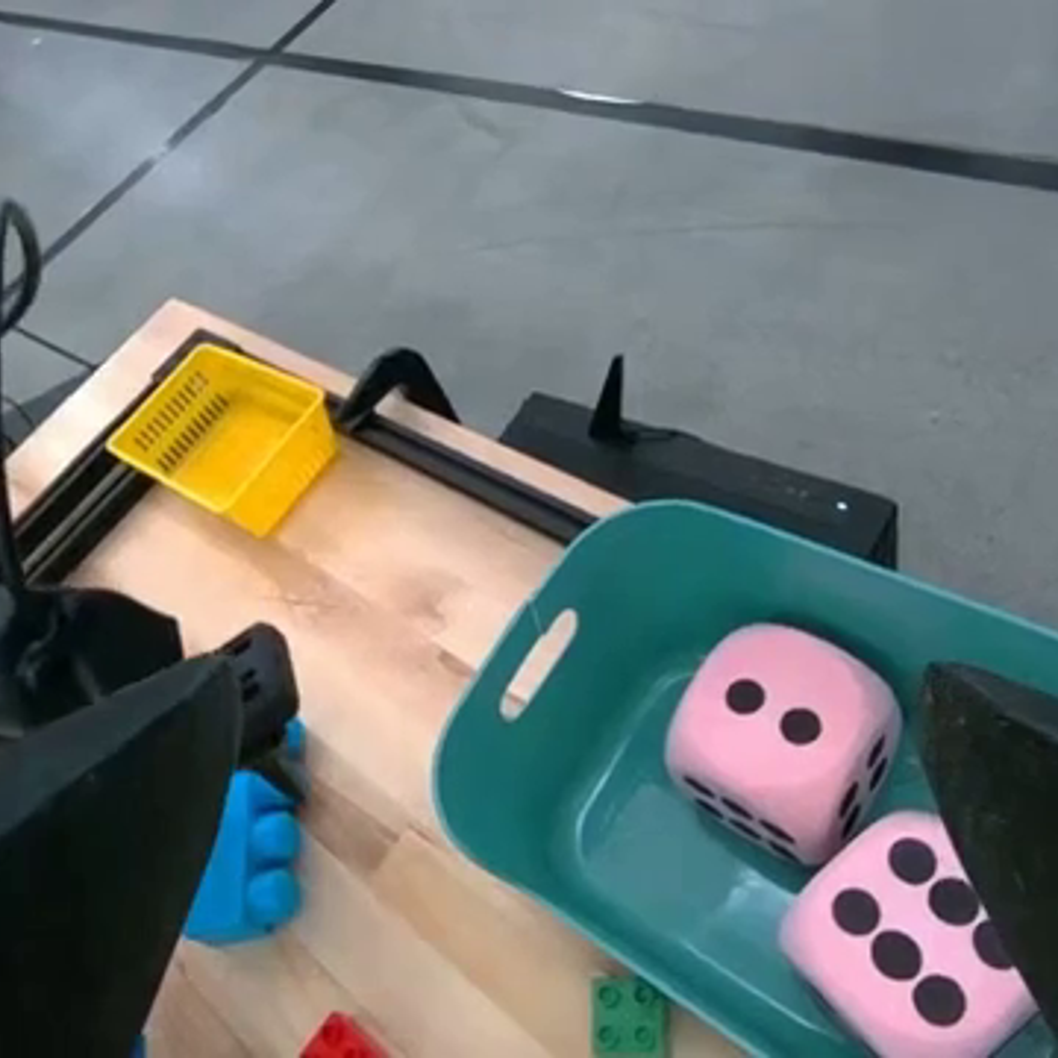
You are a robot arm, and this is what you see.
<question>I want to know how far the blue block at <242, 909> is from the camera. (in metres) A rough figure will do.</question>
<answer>I'd say 0.50 metres.</answer>
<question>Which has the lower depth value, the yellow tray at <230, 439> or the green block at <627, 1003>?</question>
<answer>Looks like the green block.</answer>
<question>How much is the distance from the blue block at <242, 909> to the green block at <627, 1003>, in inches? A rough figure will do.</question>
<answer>Around 8 inches.</answer>
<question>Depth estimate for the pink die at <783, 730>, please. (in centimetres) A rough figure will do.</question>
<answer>The depth is 41 centimetres.</answer>
